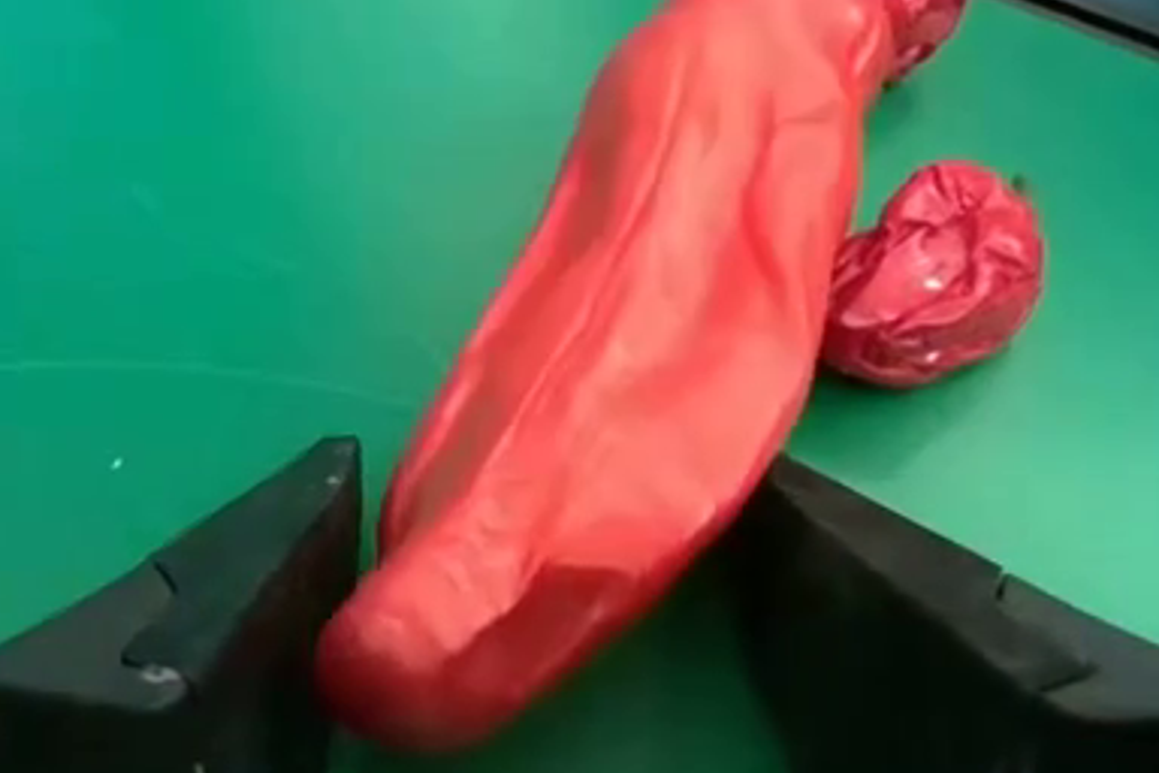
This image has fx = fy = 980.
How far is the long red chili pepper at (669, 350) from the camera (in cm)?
9.4
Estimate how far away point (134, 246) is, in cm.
13.7
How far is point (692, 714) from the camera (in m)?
0.10
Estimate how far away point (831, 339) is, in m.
0.12
